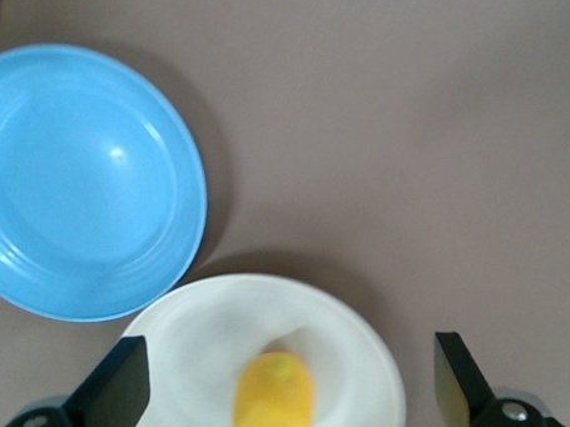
For someone being photographed and looking back at this camera, is the blue plate at (65, 182) on their right or left?
Options: right | left
Answer:
right
Which vertical edge of the picture, right or left, is furthest from the blue plate at (65, 182)?
Options: left | right
Answer:
right
